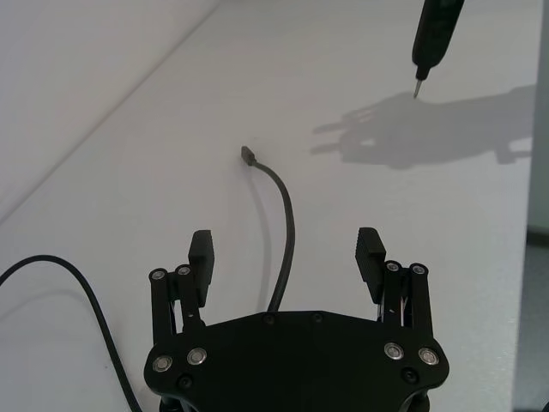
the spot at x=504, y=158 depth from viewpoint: 30 cm
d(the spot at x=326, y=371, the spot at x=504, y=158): 30 cm
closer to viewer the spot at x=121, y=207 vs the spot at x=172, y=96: the spot at x=121, y=207
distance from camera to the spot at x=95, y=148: 48 cm
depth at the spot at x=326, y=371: 10 cm
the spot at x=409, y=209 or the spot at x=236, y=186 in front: the spot at x=409, y=209
